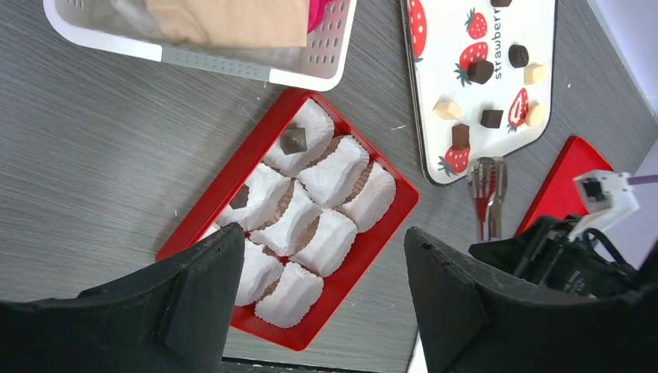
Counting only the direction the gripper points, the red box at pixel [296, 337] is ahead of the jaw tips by 0.046 meters.
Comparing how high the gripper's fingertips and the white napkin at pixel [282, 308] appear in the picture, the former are higher.
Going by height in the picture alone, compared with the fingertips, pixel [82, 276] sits lower.
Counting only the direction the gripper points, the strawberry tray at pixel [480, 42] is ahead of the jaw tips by 0.361 meters.
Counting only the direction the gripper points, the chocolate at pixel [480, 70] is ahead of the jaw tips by 0.330 meters.
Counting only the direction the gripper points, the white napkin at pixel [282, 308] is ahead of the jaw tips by 0.078 meters.
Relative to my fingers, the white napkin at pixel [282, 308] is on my left.
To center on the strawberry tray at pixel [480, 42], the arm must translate right.
